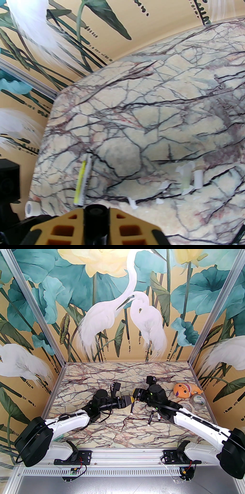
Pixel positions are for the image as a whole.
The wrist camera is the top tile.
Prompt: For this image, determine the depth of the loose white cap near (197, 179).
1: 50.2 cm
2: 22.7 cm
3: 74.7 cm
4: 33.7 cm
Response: 2

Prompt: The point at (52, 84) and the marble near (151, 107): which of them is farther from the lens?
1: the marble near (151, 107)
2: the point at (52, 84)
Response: 2

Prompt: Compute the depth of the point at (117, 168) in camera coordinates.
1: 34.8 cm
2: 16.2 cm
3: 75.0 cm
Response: 1

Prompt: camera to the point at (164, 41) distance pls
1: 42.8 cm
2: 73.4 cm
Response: 1

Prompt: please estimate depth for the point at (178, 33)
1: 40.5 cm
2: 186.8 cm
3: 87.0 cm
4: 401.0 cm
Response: 1

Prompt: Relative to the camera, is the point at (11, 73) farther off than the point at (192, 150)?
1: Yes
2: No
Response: 1

